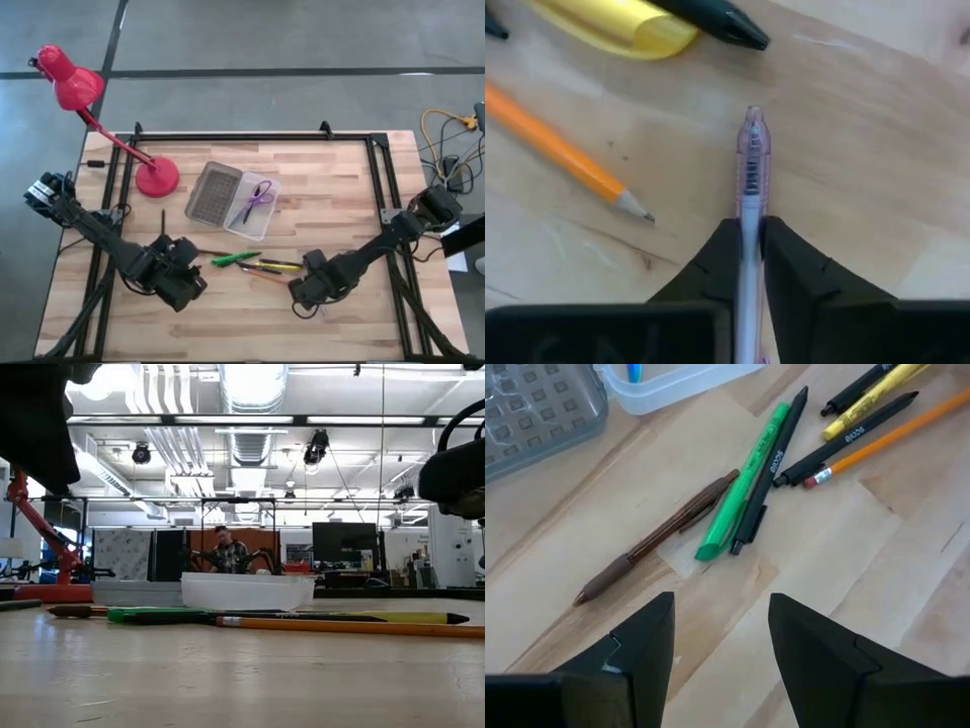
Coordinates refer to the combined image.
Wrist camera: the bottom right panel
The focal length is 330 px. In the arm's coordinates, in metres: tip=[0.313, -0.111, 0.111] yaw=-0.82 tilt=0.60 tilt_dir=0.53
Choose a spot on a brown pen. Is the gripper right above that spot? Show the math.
Brown pen: pixel (660, 537)
Spot straight below the gripper: (684, 617)
Offset right in the picture ≈ -0.017 m
Offset up in the picture ≈ 0.054 m
Picture right, in the arm's axes = (cos(yaw), sin(yaw)) = (cos(-0.82), sin(-0.82)) = (0.682, -0.731)
Picture up, in the arm's axes = (-sin(yaw), cos(yaw)) = (0.731, 0.682)
Move = offset right × picture right + offset up × picture up = -0.017 × (0.682, -0.731) + 0.054 × (0.731, 0.682) = (0.028, 0.049) m
Goal = tip + move = (0.313, -0.111) + (0.028, 0.049) = (0.341, -0.062) m
Distance to move = √(0.028² + 0.049²) = 0.056 m
Lined up (within 0.02 m)? 0.056 ≥ 0.02, so no
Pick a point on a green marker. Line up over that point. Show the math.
Green marker: pixel (746, 479)
Spot straight below the gripper: (684, 617)
Offset right in the picture ≈ 0.043 m
Offset up in the picture ≈ 0.096 m
Picture right, in the arm's axes = (cos(yaw), sin(yaw)) = (cos(-0.82), sin(-0.82)) = (0.682, -0.731)
Picture up, in the arm's axes = (-sin(yaw), cos(yaw)) = (0.731, 0.682)
Move = offset right × picture right + offset up × picture up = 0.043 × (0.682, -0.731) + 0.096 × (0.731, 0.682) = (0.100, 0.034) m
Goal = tip + move = (0.313, -0.111) + (0.100, 0.034) = (0.413, -0.077) m
Distance to move = √(0.100² + 0.034²) = 0.106 m
Lined up already (within 0.02 m)? 0.106 ≥ 0.02, so no
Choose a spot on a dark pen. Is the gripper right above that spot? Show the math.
Dark pen: pixel (772, 465)
Spot straight below the gripper: (684, 617)
Offset right in the picture ≈ 0.063 m
Offset up in the picture ≈ 0.107 m
Picture right, in the arm's axes = (cos(yaw), sin(yaw)) = (cos(-0.82), sin(-0.82)) = (0.682, -0.731)
Picture up, in the arm's axes = (-sin(yaw), cos(yaw)) = (0.731, 0.682)
Move = offset right × picture right + offset up × picture up = 0.063 × (0.682, -0.731) + 0.107 × (0.731, 0.682) = (0.121, 0.027) m
Goal = tip + move = (0.313, -0.111) + (0.121, 0.027) = (0.434, -0.084) m
Distance to move = √(0.121² + 0.027²) = 0.124 m
Lined up (within 0.02 m)? 0.124 ≥ 0.02, so no
